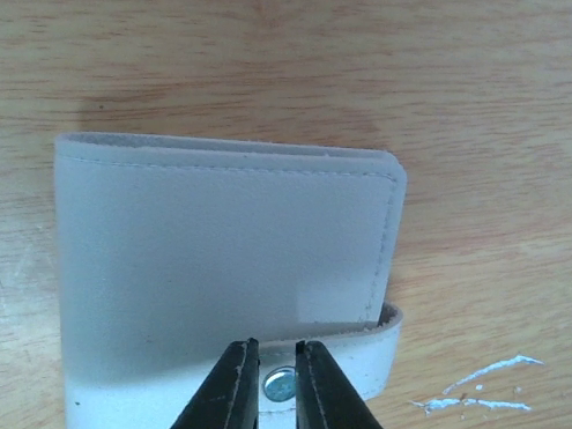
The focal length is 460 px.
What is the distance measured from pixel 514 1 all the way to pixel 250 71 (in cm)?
6.8

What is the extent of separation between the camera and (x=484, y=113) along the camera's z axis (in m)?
0.120

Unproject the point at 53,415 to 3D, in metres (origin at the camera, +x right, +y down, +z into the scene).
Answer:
(-0.061, 0.052, 0.117)

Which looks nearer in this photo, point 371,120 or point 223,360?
point 223,360

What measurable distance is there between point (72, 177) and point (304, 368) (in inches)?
2.21

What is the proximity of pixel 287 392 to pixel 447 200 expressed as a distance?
66mm

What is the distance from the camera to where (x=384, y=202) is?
0.100 metres

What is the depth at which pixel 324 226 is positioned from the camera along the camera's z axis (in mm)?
98

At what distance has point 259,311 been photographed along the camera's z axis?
0.332 feet

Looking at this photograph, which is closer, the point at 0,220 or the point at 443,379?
the point at 0,220

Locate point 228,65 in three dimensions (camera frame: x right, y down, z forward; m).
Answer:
(-0.013, -0.033, 0.099)

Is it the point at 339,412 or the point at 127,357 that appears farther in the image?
the point at 127,357

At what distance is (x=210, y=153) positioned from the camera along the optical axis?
8.9 cm

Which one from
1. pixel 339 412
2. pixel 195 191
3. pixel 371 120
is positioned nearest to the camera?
pixel 339 412

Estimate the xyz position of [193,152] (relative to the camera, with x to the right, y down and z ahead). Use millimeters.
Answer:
(-18, -12, 88)

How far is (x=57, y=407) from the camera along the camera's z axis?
0.382ft

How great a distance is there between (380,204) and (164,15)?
6.1 centimetres

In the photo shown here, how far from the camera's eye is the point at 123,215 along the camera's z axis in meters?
0.088

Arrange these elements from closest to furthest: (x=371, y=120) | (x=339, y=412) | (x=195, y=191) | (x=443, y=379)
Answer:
(x=339, y=412), (x=195, y=191), (x=371, y=120), (x=443, y=379)

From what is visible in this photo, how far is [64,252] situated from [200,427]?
0.162 ft

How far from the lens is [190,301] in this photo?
9.6 centimetres

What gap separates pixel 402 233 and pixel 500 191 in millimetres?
31

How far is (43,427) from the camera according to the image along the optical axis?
0.117 metres
